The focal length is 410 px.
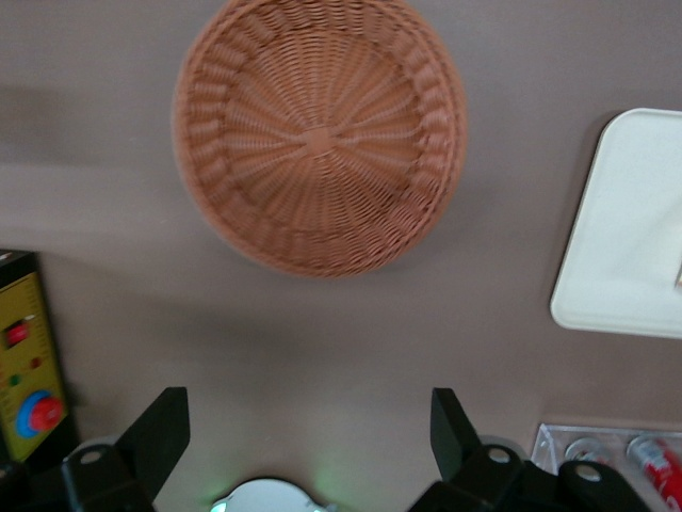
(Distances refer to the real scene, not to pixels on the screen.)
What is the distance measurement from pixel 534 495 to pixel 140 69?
0.509 m

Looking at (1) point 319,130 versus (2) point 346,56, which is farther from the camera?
(1) point 319,130

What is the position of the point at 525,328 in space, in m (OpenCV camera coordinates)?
(0.239, 0.087, 0.541)

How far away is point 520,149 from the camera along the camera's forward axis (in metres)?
0.460

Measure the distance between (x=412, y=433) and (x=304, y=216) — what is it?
0.365m

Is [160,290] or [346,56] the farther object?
[160,290]

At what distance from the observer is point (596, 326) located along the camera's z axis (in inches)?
21.01

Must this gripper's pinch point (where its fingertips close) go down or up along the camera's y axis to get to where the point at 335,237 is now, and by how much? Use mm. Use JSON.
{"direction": "up", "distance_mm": 81}

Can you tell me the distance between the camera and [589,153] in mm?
458

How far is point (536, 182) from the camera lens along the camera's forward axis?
0.472 meters

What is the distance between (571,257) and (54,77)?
62.8cm

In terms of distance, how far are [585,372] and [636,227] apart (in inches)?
8.19

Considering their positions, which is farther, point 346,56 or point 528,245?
point 528,245

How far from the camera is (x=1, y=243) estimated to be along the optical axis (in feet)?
1.714

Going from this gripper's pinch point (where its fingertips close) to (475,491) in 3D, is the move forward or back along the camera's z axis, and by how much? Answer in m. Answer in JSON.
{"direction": "back", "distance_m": 0.074}

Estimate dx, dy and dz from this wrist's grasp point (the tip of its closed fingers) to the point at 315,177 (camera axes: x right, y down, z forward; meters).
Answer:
(-0.020, -0.148, 0.307)

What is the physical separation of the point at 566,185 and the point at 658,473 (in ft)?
1.335

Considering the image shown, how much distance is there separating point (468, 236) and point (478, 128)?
0.124m

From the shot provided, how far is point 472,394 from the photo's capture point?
0.583 meters

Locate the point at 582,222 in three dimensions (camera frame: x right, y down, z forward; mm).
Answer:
(282, -46, 486)

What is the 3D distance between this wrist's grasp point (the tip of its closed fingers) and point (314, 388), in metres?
0.446

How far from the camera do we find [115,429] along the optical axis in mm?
630

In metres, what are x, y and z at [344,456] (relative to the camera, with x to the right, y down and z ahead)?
(0.001, 0.299, 0.633)

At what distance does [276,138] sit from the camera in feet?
1.495

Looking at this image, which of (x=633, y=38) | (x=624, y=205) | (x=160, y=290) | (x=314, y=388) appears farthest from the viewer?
(x=314, y=388)

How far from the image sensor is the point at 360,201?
477mm

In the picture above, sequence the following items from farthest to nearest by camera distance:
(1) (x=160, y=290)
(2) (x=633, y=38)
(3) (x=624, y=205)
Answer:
(1) (x=160, y=290) > (3) (x=624, y=205) > (2) (x=633, y=38)
